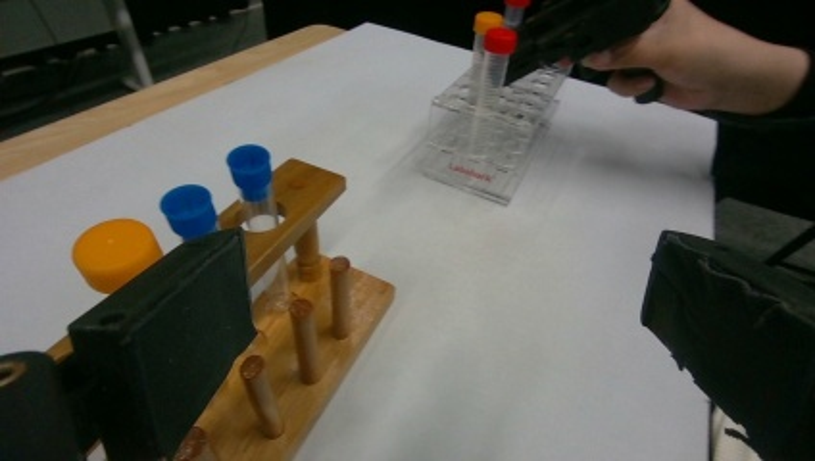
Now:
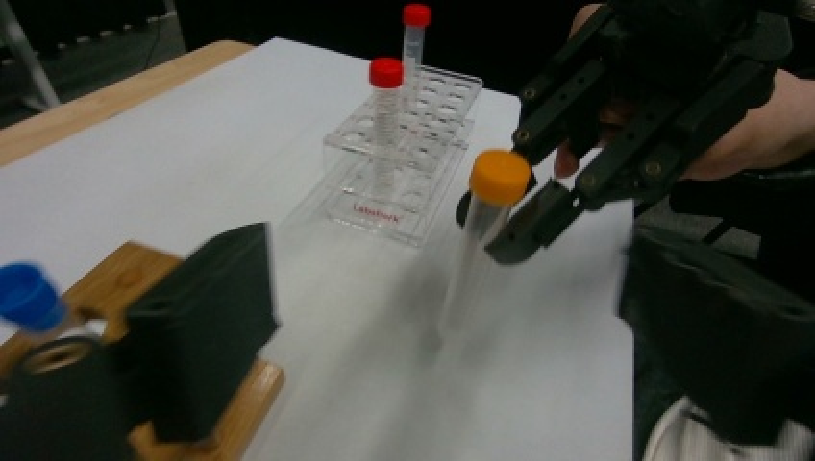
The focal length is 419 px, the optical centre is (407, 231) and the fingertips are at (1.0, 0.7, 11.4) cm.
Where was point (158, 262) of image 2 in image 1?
[317, 174]
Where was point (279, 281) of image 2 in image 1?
[382, 221]
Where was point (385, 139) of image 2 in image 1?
[486, 104]
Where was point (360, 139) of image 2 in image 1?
[463, 103]
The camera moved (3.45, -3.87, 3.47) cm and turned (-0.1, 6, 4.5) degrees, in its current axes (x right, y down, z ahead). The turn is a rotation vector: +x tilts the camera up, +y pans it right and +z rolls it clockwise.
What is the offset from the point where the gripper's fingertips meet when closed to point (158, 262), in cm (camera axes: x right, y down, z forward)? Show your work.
Match in image 1: (317, 174)
Lens distortion: small
With the camera's turn undone = (317, 174) rotated by (0.1, -6, -4.5) degrees = (265, 181)
Disparity in x = 265 - 158 = 107 px
Pixels from centre = 265 - 407 = -142 px
Depth = (focal length * move right - pixels from centre * move ahead) / disparity = (419 * 3.45 - (-142) * 3.47) / 107 = (1445.55 - (-492.74)) / 107 = 1938.29 / 107 = 18.1 cm
Right of the camera = (x - centre x) * depth / focal length = (158 - 407) * 18.1 / 419 = -10.8 cm
Down from the camera = (y - centre y) * depth / focal length = (262 - 231) * 18.1 / 419 = 1.3 cm
Offset = (right, down, depth) - fingertips = (-10.8, 1.3, 18.1) - (1.0, 0.7, 11.4) = (-11.8, 0.6, 6.7) cm
Between the fingers? no
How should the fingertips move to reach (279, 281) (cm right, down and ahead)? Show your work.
Match in image 1: (382, 221)
Lens distortion: small
With the camera's turn undone = (382, 221) rotated by (0.1, -6, -4.5) degrees = (337, 224)
Disparity in x = 337 - 279 = 58 px
Pixels from centre = 337 - 407 = -70 px
Depth = (focal length * move right - pixels from centre * move ahead) / disparity = (419 * 3.45 - (-70) * 3.47) / 58 = (1445.55 - (-242.9)) / 58 = 1688.45 / 58 = 29.1 cm
Right of the camera = (x - centre x) * depth / focal length = (279 - 407) * 29.1 / 419 = -8.9 cm
Down from the camera = (y - centre y) * depth / focal length = (281 - 231) * 29.1 / 419 = 3.5 cm
Offset = (right, down, depth) - fingertips = (-8.9, 3.5, 29.1) - (1.0, 0.7, 11.4) = (-9.9, 2.8, 17.7) cm
Between the fingers? no
